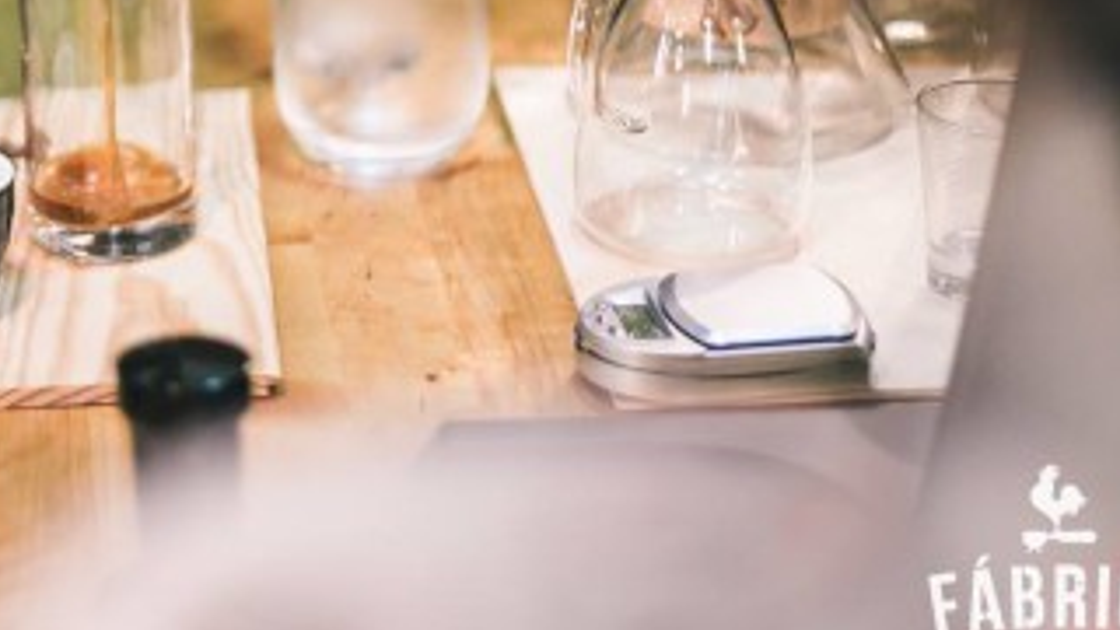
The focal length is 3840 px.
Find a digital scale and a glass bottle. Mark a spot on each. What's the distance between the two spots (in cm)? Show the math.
Digital scale: at (726, 337), depth ~ 119.4 cm
Glass bottle: at (106, 26), depth ~ 129.5 cm
Gap across the image ~ 21.4 cm
Depth gap = 129.5 - 119.4 = 10.1 cm
Straight-line distance = sqrt(gap across the image**2 + depth gap**2) = sqrt(21.4**2 + 10.1**2) = 23.7 cm
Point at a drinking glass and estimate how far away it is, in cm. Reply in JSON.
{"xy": [383, 33], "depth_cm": 137.8}
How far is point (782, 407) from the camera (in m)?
1.185
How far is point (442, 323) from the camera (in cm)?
125.9
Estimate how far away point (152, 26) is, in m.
1.346
